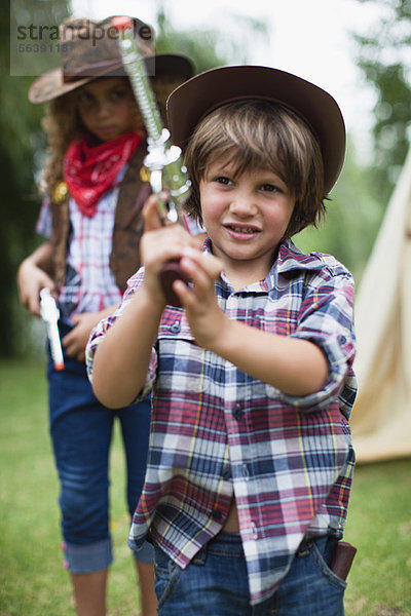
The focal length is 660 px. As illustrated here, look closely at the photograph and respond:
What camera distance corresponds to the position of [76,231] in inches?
83.7

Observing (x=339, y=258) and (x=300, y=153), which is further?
(x=339, y=258)

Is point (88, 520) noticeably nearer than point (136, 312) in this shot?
No

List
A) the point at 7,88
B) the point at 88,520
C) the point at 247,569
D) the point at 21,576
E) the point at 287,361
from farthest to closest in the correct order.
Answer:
1. the point at 7,88
2. the point at 21,576
3. the point at 88,520
4. the point at 247,569
5. the point at 287,361

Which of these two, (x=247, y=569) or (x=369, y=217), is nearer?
(x=247, y=569)

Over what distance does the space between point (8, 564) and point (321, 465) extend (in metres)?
1.92

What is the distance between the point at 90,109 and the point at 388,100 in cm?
410

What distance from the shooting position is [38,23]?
20.3ft

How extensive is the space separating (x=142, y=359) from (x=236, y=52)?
26.1ft

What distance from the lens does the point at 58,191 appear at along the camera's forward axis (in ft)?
7.23

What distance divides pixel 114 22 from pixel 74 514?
5.01 ft

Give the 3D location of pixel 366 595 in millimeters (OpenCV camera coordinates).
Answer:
(563, 1009, 2320)

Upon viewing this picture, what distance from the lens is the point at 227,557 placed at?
47.8 inches

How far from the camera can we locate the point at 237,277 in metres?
1.31

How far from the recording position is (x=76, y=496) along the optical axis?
1994mm

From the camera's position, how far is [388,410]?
13.0ft

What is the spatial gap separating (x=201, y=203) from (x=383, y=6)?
3.92 m

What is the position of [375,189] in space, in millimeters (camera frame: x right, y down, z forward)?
(2166, -1512, 8445)

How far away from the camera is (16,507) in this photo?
134 inches

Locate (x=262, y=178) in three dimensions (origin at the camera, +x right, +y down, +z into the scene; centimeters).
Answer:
(10, -24, 121)

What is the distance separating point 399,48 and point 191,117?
404 cm

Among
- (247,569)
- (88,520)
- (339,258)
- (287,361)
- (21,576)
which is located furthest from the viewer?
(339,258)

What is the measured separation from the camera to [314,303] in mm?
1166
